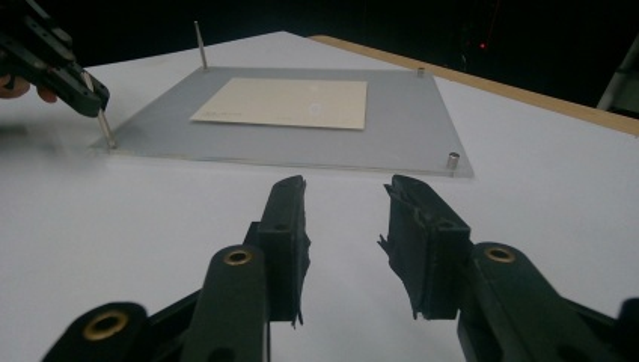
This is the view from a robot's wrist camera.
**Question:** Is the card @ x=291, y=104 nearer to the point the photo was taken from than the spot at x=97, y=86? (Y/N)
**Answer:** N

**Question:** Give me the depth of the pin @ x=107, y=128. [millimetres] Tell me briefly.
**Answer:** It's about 298 mm away.

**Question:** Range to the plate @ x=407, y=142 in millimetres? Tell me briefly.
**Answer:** It's roughly 308 mm from the lens.

